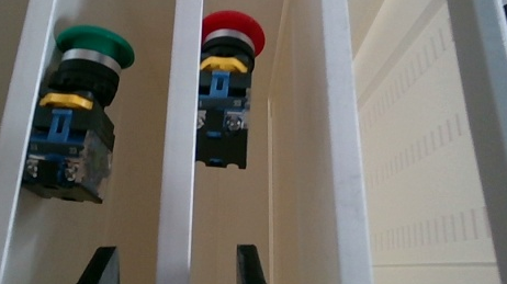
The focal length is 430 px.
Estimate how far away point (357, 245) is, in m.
0.16
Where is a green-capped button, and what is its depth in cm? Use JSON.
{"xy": [83, 115], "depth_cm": 18.1}
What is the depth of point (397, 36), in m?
0.28
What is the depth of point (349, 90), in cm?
18.0
